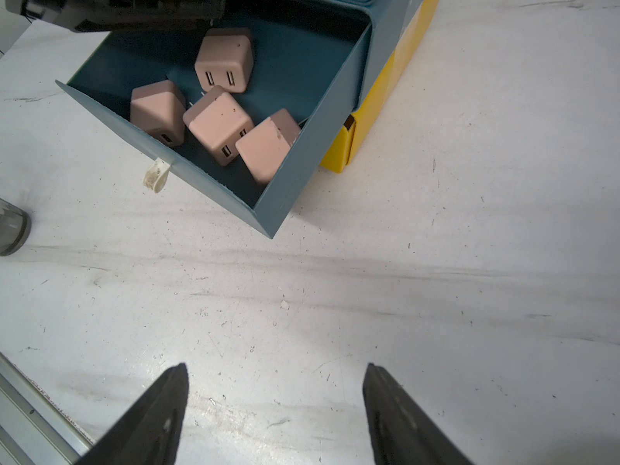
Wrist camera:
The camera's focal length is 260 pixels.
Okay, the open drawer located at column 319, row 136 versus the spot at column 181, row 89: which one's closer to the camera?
The nearer one is the open drawer located at column 319, row 136.

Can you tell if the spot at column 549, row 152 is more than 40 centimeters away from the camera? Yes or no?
no

